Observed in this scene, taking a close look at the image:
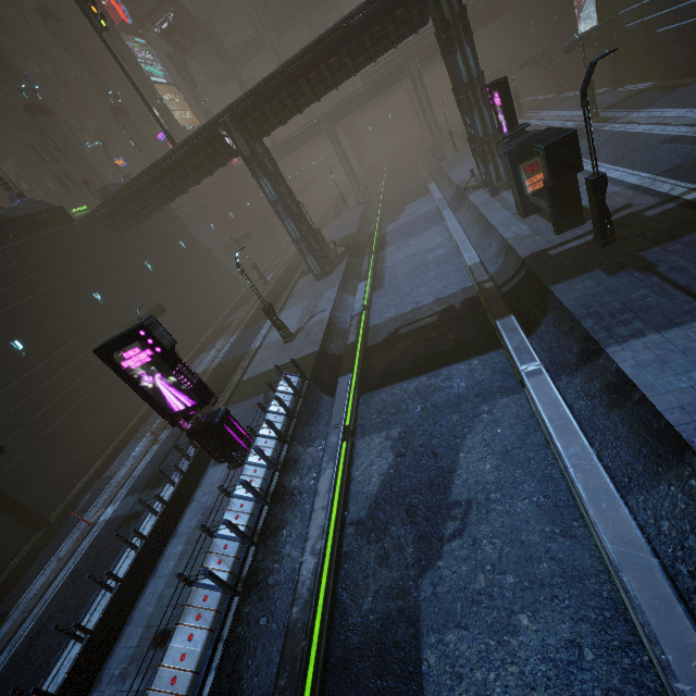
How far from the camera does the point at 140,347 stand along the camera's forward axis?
10328 millimetres

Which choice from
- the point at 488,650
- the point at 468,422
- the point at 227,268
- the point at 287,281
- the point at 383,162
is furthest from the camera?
the point at 383,162

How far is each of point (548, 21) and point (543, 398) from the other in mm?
47482

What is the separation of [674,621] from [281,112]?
85.2 ft

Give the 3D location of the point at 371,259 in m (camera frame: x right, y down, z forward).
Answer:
(1.88, -7.13, 28.00)

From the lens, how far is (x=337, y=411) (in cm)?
1318

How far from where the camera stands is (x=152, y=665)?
27.0ft

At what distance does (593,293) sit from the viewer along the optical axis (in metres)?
10.9

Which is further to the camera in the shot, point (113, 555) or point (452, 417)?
point (113, 555)

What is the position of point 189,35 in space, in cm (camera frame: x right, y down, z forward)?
(-2236, -4419, 4919)

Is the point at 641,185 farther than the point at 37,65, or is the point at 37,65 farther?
the point at 37,65

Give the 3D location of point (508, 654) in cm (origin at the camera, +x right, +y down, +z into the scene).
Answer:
(286, 547, 621)

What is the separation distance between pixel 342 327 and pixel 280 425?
8.36 metres

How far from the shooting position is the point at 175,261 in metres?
32.0

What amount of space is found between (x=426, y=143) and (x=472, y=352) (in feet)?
219

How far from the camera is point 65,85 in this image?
136 ft

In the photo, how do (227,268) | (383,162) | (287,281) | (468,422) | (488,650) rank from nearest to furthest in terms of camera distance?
(488,650), (468,422), (287,281), (227,268), (383,162)

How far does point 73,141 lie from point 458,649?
44.1 metres

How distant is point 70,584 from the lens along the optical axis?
1225 cm

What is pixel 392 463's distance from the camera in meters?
10.9

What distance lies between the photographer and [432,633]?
6.99 meters

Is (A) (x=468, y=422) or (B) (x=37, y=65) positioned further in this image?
(B) (x=37, y=65)

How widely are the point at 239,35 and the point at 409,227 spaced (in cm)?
6801
